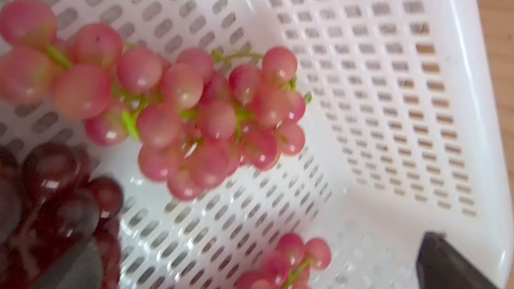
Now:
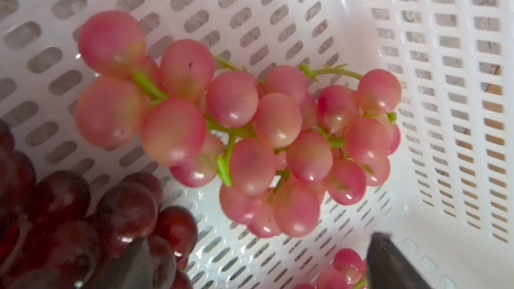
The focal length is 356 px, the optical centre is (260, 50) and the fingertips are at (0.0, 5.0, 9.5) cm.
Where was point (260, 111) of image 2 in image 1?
[165, 78]
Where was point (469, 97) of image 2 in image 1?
[354, 60]
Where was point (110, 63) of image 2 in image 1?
[22, 36]
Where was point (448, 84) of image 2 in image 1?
[338, 53]
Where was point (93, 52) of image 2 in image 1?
[8, 29]
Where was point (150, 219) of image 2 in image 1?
[71, 170]
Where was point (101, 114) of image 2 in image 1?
[14, 77]
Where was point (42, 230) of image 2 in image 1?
out of view
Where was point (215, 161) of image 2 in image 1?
[122, 117]
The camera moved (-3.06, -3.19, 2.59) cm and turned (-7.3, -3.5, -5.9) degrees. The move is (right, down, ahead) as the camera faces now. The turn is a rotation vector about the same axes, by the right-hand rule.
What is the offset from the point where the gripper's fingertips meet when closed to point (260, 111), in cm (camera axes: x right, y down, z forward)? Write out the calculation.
In image 1: (165, 78)
Lens distortion: small
Corrected for the turn = (165, 78) rotated by (7.3, 3.5, 5.9) degrees = (188, 24)
Parallax in y = 24 - 111 = -87 px
Pixels from centre = 24 - 50 = -26 px
Depth = (focal length * move down - pixels from centre * move ahead) / parallax = (356 * (-3.19) - (-26) * 2.59) / (-87) = (-1135.64 - (-67.34)) / (-87) = -1068.3 / (-87) = 12.3 cm
Right of the camera = (x - centre x) * depth / focal length = (260 - 260) * 12.3 / 356 = 0.0 cm
Down from the camera = (y - centre y) * depth / focal length = (111 - 50) * 12.3 / 356 = 2.1 cm
From the fingertips = (right, down, depth) - fingertips = (0.0, 2.1, 12.3) - (0.0, 5.0, 9.5) = (0.0, -2.9, 2.8) cm
Would closing now pinch that exact spot? no
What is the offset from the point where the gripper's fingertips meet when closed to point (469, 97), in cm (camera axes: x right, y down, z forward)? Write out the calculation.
In image 1: (354, 60)
Lens distortion: small
Corrected for the turn = (354, 60) rotated by (7.3, 3.5, 5.9) degrees = (379, 25)
Parallax in x = 379 - 469 = -90 px
Pixels from centre = 379 - 260 = 119 px
Depth = (focal length * move right - pixels from centre * move ahead) / parallax = (356 * (-3.06) - 119 * 2.59) / (-90) = (-1089.36 - 308.21) / (-90) = -1397.57 / (-90) = 15.5 cm
Right of the camera ≈ 9.1 cm
Down from the camera ≈ 1.9 cm
From the fingertips = (right, down, depth) - fingertips = (9.1, 1.9, 15.5) - (0.0, 5.0, 9.5) = (9.1, -3.1, 6.0) cm
Would closing now pinch that exact spot? no
